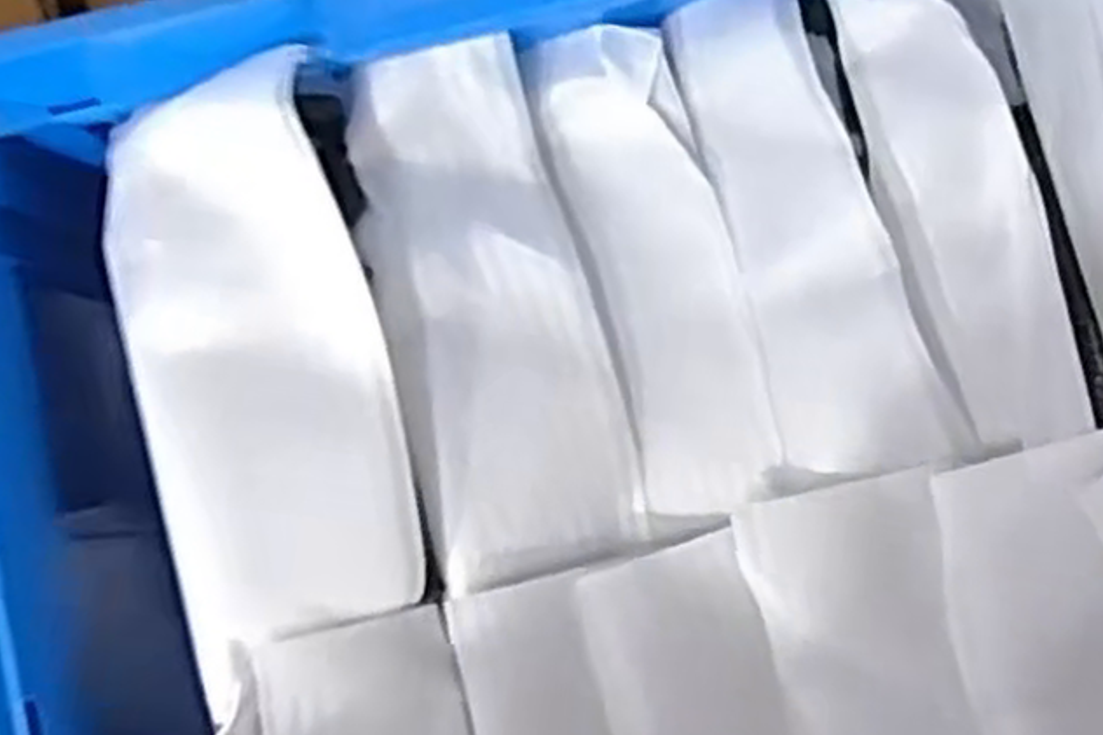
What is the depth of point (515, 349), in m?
0.56
